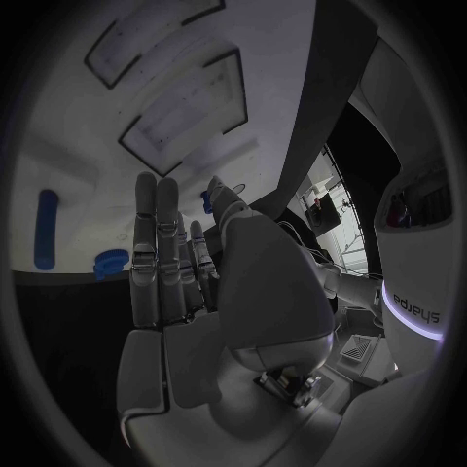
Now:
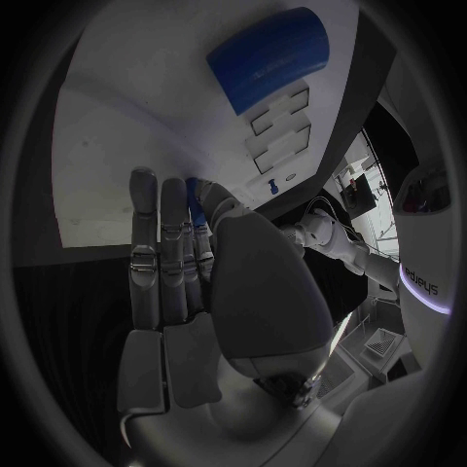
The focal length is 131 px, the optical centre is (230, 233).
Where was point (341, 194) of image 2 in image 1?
[305, 213]
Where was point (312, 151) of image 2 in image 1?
[268, 150]
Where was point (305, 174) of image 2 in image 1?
[262, 189]
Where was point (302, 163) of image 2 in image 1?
[253, 170]
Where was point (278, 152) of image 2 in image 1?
[187, 132]
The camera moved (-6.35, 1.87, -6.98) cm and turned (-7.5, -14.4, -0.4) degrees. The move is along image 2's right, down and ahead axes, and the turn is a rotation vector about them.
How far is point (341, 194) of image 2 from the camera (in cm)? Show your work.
Same point in image 1: (305, 213)
Lens distortion: too large to triangulate
Depth: about 129.2 cm
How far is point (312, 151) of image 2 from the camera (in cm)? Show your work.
Same point in image 1: (268, 150)
Lens distortion: too large to triangulate
Depth: about 17.9 cm
